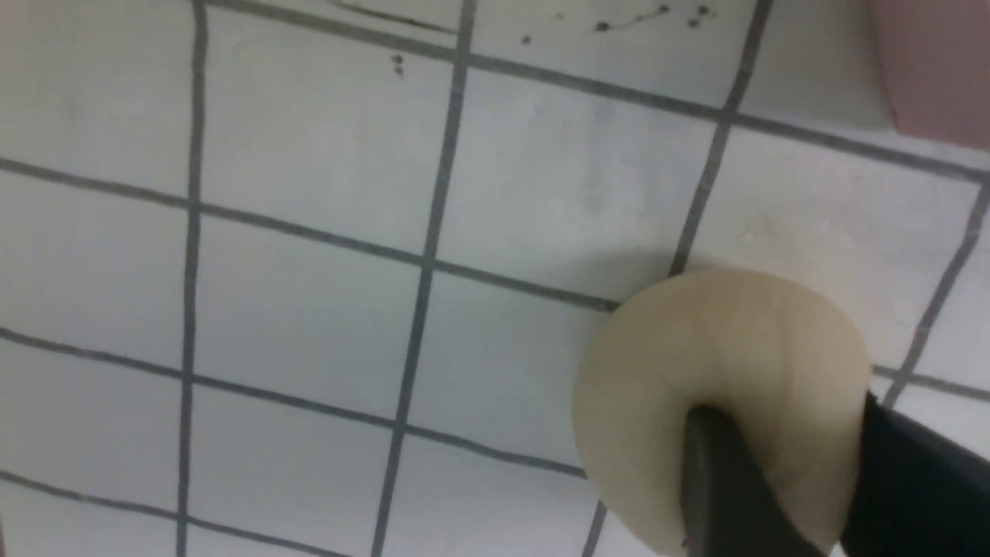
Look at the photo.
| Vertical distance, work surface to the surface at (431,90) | 0.000 metres |
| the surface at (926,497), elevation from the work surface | 0.047 metres |
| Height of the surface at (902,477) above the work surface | 0.042 metres |
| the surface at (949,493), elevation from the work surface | 0.051 metres |
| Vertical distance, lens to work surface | 0.132 metres |
